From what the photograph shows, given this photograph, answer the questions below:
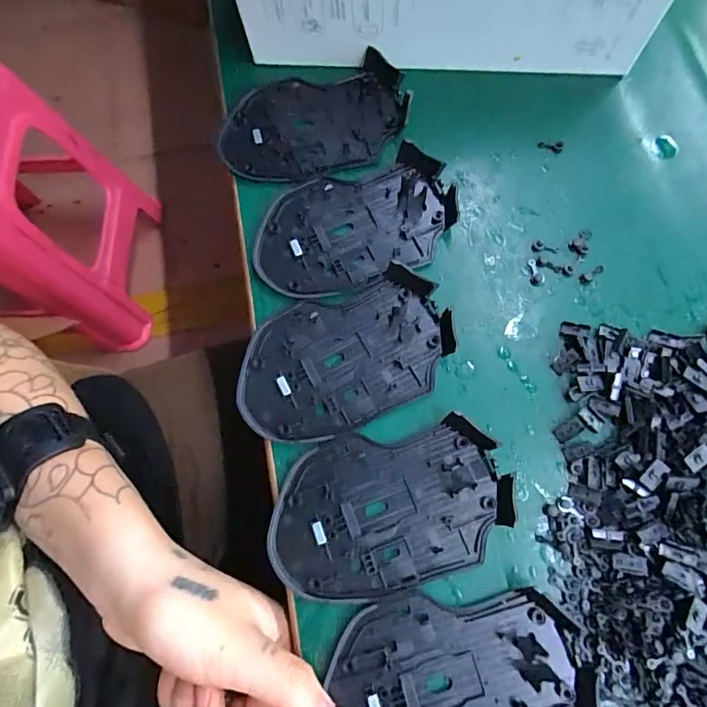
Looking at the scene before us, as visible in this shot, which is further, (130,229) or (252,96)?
(130,229)

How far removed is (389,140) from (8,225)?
0.705 metres

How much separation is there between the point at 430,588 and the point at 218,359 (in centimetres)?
28.7

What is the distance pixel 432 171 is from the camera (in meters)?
0.260

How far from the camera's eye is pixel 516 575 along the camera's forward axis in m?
0.211

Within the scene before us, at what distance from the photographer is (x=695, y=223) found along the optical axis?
9.99 inches

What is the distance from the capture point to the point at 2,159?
25.69 inches

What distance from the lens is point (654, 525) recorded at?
20.5cm

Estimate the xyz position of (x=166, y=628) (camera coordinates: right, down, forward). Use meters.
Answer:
(-0.080, 0.118, 0.193)

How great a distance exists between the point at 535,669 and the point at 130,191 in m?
1.129

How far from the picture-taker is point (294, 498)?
223 millimetres

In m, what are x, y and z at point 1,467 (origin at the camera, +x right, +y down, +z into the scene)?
(-0.195, 0.063, 0.249)

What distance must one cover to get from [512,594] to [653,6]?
309mm

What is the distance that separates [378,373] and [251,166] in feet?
0.490

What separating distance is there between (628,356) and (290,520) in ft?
0.619

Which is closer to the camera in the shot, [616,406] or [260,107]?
[616,406]

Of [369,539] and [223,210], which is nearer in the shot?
[369,539]

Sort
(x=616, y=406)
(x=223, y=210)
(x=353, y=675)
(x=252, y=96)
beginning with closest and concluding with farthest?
1. (x=353, y=675)
2. (x=616, y=406)
3. (x=252, y=96)
4. (x=223, y=210)

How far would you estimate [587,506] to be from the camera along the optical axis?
8.45 inches

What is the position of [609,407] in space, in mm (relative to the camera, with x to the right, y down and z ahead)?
(128, 27, 225)

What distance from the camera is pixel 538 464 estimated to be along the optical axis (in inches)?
8.82

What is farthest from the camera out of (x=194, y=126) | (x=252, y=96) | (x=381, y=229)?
(x=194, y=126)

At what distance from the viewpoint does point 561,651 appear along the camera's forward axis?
0.655 ft
